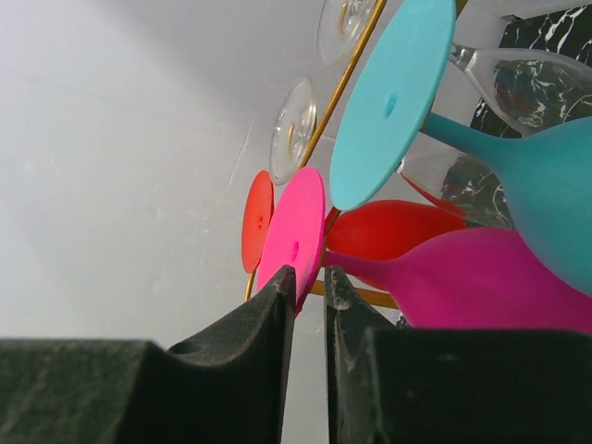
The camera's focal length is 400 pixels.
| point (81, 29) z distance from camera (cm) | 50 |
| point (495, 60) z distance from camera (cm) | 23 |
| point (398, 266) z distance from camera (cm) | 18 |
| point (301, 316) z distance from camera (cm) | 67 |
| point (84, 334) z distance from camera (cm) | 61 |
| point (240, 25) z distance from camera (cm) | 53 |
